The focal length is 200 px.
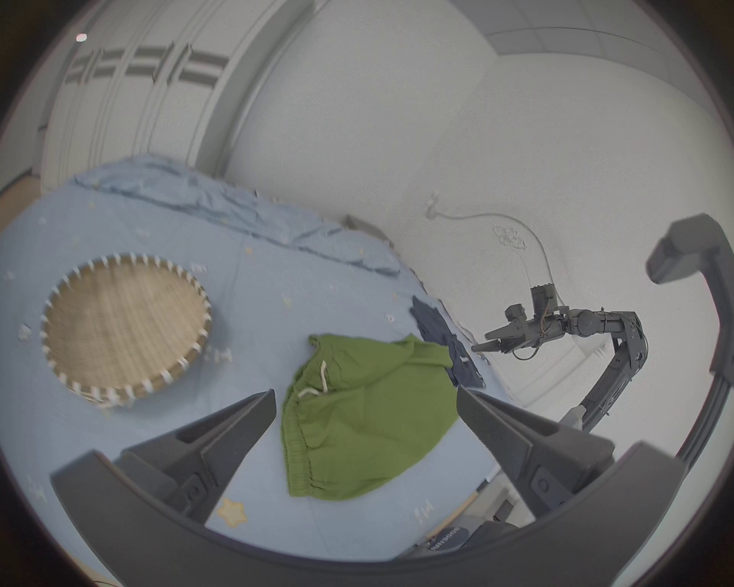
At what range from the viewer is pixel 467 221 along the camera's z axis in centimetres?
112.0

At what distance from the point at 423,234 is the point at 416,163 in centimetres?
86.5

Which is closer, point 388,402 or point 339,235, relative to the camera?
point 388,402

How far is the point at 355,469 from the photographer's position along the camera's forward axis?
232 millimetres

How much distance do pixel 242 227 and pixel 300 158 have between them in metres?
1.129

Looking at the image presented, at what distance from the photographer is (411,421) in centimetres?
38.3

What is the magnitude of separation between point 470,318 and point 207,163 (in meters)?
1.876

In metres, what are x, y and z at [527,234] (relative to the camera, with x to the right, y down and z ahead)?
(0.813, -0.300, 0.808)

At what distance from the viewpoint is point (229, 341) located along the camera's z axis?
12.36 inches

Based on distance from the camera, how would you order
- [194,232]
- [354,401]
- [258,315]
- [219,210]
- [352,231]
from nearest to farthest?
[354,401] < [258,315] < [194,232] < [219,210] < [352,231]

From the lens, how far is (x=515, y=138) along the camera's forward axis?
0.879 metres

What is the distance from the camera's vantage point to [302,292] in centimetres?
55.2

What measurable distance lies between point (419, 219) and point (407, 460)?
1515 millimetres

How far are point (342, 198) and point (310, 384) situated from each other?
1726mm

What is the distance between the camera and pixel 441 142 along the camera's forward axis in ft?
4.774

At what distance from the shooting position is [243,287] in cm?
43.4

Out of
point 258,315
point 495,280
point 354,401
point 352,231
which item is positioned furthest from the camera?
point 352,231

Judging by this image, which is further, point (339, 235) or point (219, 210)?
point (339, 235)

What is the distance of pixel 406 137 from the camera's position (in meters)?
1.491

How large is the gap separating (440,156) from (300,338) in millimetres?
1815

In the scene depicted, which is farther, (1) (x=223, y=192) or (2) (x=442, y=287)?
(2) (x=442, y=287)

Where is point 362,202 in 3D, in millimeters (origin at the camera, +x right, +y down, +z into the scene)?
(-42, -866, 1776)

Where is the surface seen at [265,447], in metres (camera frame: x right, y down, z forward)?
(-0.145, 0.220, 0.220)
